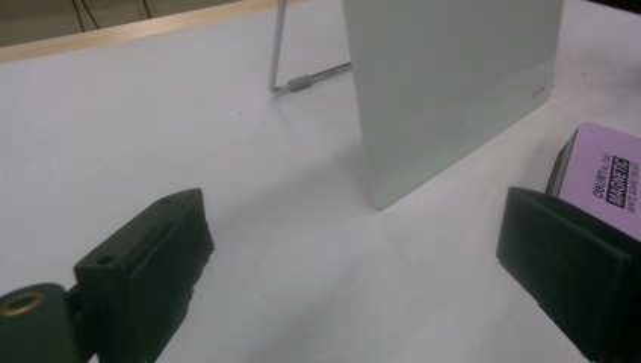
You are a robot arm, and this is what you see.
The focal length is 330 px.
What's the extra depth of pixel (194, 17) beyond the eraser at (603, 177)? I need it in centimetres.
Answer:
23.2 centimetres.
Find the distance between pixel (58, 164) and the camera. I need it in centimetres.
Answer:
22.2 centimetres.
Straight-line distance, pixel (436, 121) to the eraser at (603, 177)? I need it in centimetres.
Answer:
9.7 centimetres.
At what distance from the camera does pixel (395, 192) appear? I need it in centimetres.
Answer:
20.1 centimetres.
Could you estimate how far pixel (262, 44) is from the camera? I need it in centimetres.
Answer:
34.5 centimetres.
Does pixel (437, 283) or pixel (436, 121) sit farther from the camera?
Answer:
Pixel (436, 121).
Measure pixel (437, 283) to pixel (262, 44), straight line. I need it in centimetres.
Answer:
29.2 centimetres.
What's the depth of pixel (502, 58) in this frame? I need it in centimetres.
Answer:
22.4 centimetres.
